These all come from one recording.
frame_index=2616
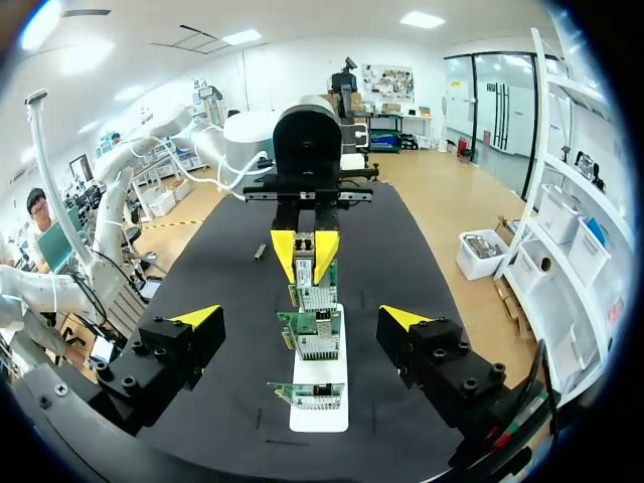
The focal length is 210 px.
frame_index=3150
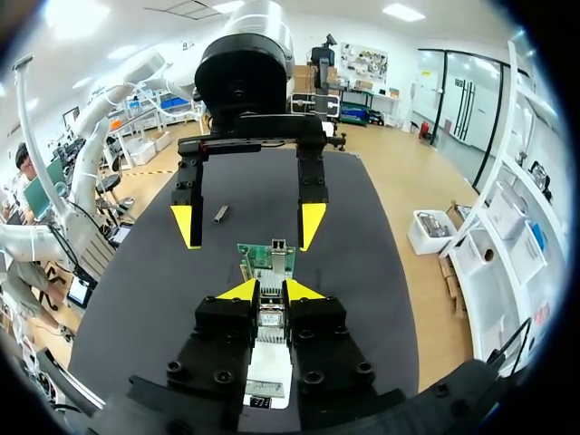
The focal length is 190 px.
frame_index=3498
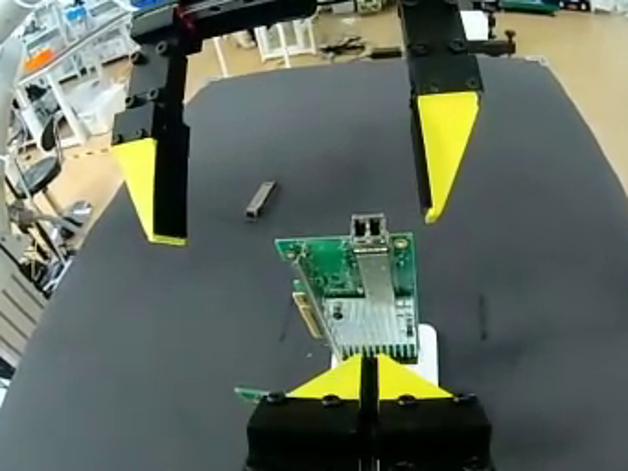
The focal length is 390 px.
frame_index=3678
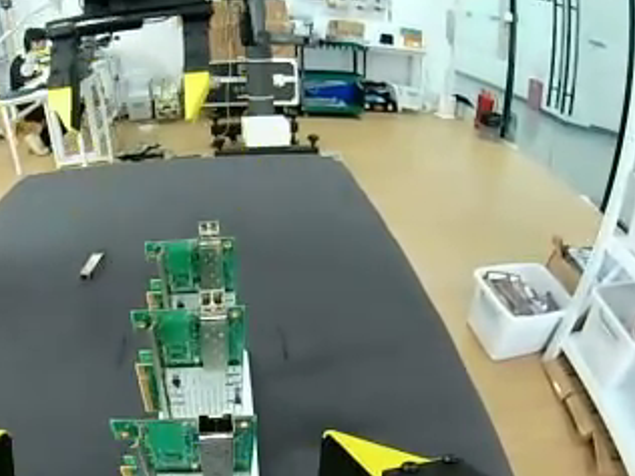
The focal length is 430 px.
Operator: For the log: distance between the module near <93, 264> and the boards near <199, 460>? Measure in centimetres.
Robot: Straight line: 39.3 cm.
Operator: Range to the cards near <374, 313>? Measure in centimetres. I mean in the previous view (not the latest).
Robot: Looks like 20.3 cm.
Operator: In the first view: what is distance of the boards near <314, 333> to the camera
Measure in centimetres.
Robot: Roughly 22.2 cm from the viewpoint.
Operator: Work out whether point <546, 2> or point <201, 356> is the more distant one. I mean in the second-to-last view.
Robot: Point <546, 2> sits farther back.
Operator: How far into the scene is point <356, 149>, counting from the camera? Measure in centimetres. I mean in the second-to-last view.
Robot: 47.4 cm from the camera.
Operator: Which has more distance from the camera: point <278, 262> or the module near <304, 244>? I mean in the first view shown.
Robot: Point <278, 262> is deeper.
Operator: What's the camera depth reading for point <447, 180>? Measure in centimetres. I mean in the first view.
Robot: Estimated at 234.9 cm.
